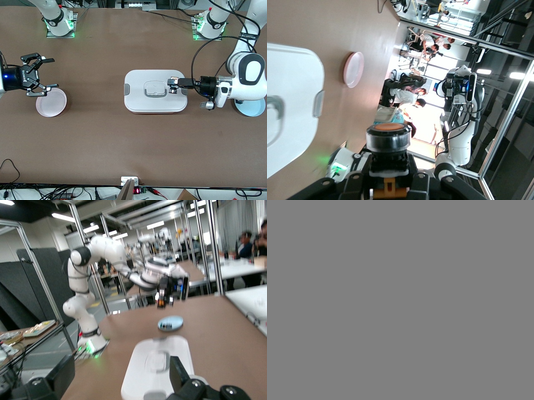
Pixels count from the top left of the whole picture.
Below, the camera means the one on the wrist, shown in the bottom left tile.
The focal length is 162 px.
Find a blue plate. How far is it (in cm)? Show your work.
Position in the image: (170, 322)
Opposite edges: (157, 323), (183, 323)
Size in the image = 183 - 157 = 26 px
Actual size ≈ 18.5 cm
Depth = focal length * actual size / size in the image = 162 * 18.5 / 26 = 115.3 cm
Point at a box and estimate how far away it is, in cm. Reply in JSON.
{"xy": [160, 364], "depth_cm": 58.2}
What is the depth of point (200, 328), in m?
1.023
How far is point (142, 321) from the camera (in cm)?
137.9
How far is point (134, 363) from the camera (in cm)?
62.8
